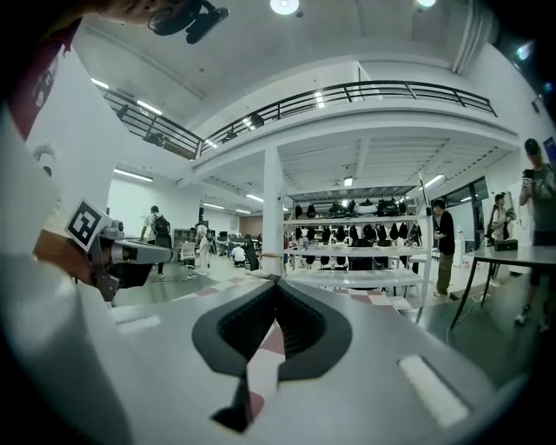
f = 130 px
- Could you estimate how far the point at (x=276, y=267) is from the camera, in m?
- 1.665 metres
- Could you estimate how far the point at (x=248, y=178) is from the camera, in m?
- 3.676 metres
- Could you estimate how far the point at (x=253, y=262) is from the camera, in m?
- 2.465 metres
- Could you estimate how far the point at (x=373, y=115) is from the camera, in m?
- 1.277 metres
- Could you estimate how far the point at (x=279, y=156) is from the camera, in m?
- 2.020 metres
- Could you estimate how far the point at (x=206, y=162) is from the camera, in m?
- 2.739 metres
